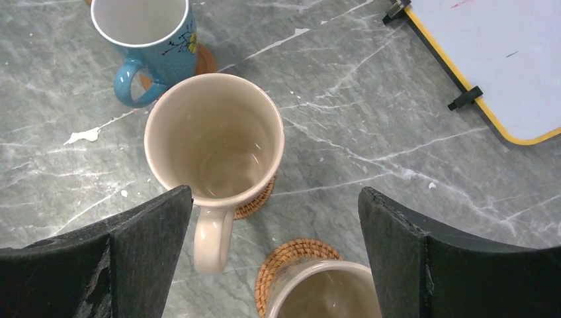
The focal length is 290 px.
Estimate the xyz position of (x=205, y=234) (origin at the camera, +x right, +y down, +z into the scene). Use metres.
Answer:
(-0.053, 0.050, 0.187)

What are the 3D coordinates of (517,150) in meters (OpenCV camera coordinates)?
(0.308, -0.009, 0.377)

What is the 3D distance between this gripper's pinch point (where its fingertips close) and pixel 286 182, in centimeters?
18.6

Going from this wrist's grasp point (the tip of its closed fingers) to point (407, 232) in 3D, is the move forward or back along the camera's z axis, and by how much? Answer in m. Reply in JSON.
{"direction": "back", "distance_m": 0.062}

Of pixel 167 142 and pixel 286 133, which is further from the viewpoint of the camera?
pixel 286 133

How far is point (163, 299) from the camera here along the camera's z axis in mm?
116

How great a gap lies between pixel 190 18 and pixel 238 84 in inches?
4.20

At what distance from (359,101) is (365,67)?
5.2 centimetres

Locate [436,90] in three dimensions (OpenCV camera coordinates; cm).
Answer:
(20.5, -9.1, 38.7)

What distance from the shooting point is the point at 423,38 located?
1.320ft

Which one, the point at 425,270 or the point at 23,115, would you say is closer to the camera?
the point at 425,270

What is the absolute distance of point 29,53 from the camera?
341 millimetres

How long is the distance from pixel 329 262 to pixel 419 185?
22.2 cm

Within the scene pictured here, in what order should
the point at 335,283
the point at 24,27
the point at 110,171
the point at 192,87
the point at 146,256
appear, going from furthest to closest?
the point at 24,27 → the point at 110,171 → the point at 335,283 → the point at 192,87 → the point at 146,256

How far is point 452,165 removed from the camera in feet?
1.189

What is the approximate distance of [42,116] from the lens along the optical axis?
32.5cm

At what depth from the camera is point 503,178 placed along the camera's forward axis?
0.365 m

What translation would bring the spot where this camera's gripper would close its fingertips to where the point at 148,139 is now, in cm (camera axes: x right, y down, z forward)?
(-8.3, -3.0, 3.6)

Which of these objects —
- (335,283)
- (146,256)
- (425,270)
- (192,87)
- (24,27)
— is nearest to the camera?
(425,270)

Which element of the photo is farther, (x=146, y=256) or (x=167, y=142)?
(x=167, y=142)

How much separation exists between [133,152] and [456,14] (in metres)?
0.423

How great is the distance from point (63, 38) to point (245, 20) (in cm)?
22.6

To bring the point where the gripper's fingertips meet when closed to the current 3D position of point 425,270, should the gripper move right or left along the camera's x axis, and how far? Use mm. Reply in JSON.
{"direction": "right", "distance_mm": 44}

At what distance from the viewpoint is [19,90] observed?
1.081 ft

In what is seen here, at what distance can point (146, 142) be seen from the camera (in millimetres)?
184

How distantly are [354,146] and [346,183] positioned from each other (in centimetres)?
4.8

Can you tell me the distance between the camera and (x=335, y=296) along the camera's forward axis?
296mm
